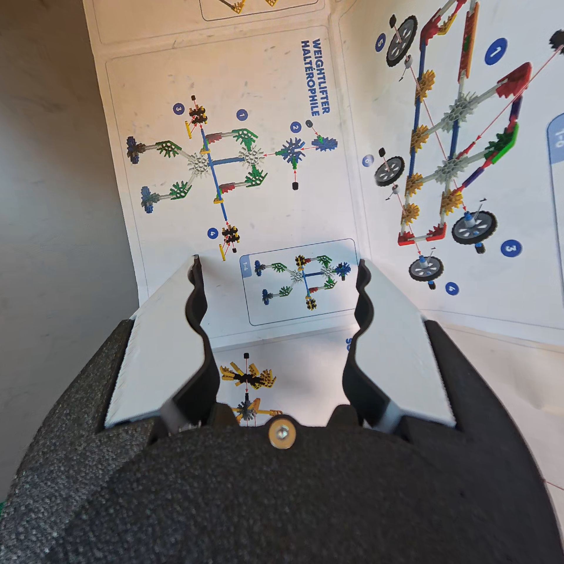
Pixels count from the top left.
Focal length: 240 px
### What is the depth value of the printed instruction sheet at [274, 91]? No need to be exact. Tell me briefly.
I'd say 149mm.

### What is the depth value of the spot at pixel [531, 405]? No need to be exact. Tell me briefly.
I'd say 101mm.

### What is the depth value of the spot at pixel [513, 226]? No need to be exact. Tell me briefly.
I'd say 93mm.

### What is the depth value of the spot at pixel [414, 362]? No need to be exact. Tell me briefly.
I'd say 72mm.

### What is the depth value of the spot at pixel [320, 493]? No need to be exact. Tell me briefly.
I'd say 43mm.

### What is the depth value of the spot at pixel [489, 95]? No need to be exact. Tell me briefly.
I'd say 92mm.

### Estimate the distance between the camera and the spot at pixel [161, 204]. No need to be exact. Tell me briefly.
148mm from the camera.

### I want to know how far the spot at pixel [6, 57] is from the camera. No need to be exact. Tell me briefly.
Looks like 141mm.

